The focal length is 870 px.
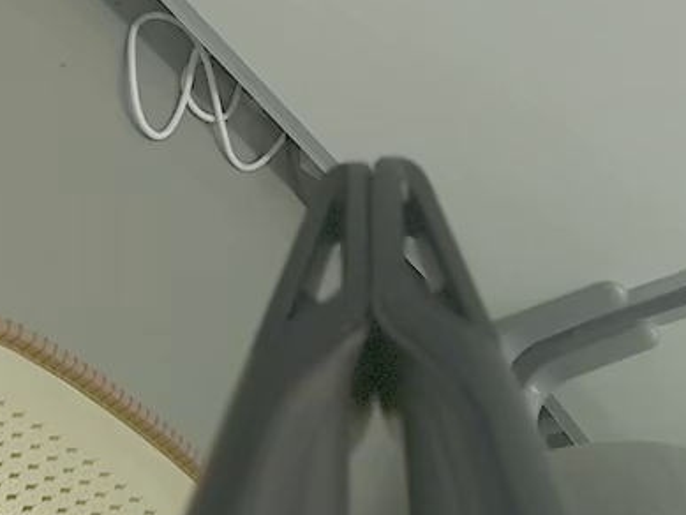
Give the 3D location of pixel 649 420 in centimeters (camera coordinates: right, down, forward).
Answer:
(39.2, 20.5, 111.2)

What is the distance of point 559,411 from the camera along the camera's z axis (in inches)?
44.05

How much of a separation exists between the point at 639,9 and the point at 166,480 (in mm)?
524

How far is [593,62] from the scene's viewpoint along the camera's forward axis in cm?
75.2

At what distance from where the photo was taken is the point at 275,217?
0.91 meters

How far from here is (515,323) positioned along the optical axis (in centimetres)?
101.9

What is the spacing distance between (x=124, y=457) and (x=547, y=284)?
591 mm

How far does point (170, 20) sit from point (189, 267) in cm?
26.9

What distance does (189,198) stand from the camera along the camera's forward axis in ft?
2.68

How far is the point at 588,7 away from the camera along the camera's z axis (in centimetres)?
71.3

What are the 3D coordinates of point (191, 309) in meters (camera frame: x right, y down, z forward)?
(-0.129, 0.043, 0.771)

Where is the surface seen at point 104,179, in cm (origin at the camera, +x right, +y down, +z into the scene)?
(-19.9, -6.8, 73.8)

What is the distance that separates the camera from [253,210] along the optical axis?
2.900ft

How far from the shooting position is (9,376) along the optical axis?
45.9cm

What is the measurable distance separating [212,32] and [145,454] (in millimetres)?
438

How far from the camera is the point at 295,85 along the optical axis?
82.6 centimetres

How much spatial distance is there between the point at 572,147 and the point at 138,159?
410 mm

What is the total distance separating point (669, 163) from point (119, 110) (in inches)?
20.59

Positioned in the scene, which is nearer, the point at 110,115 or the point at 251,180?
the point at 110,115
